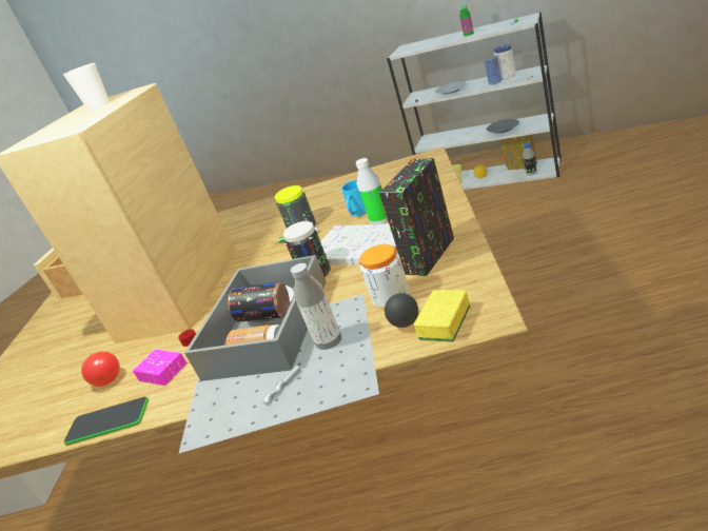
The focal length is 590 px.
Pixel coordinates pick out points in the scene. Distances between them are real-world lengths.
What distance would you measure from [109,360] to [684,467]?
4.471ft

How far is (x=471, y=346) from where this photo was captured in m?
1.04

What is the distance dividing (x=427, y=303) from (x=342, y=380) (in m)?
0.21

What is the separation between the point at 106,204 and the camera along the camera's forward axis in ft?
4.05

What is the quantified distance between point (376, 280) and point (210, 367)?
367mm

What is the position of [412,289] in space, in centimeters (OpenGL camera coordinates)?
(12.4, -5.0, -124.7)

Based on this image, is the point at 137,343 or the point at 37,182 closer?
the point at 37,182

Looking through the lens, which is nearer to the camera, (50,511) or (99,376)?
(99,376)

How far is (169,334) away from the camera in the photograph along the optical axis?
1.40 m

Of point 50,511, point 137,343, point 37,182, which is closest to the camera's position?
point 37,182

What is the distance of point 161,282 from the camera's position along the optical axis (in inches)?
52.11

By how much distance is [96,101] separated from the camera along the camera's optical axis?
1366mm

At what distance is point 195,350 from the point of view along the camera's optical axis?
1161 millimetres

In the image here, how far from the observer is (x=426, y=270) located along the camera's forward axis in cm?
126.7

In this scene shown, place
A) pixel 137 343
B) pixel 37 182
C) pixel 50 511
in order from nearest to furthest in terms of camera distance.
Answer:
1. pixel 37 182
2. pixel 137 343
3. pixel 50 511

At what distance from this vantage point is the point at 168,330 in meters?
1.40

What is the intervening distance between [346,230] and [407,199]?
0.38 m

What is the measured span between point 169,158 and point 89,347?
19.60 inches

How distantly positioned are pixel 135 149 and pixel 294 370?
2.012 feet

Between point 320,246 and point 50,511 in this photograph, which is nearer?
point 320,246

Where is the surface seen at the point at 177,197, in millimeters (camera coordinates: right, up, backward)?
(-422, 163, -1440)

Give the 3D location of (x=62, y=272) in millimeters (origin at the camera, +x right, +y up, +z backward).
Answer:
(-662, -16, -1381)

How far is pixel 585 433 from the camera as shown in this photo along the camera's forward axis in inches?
62.43
